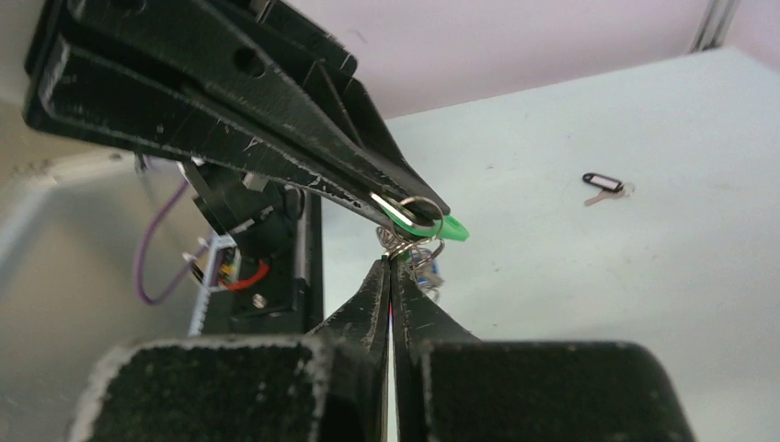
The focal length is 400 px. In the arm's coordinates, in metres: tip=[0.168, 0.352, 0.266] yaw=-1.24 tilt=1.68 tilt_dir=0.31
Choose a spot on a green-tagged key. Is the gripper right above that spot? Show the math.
Green-tagged key: pixel (451, 228)
Going straight down, the gripper lands at: (391, 268)
Gap right in the picture: about 0.024 m
Gap up in the picture: about 0.010 m
Picture right, in the arm's axes = (cos(yaw), sin(yaw)) = (cos(-1.24), sin(-1.24)) = (0.325, -0.946)
Picture up, in the arm's axes = (-sin(yaw), cos(yaw)) = (0.946, 0.325)
Move = gap right * picture right + gap up * picture up = 0.024 * (0.325, -0.946) + 0.010 * (0.946, 0.325) = (0.017, -0.019) m
Goal = tip + move = (0.168, 0.352) + (0.017, -0.019) = (0.185, 0.333) m
Distance to move = sqrt(0.017^2 + (-0.019)^2) = 0.025 m
Lined up (within 0.02 m)? 0.025 >= 0.02, so no
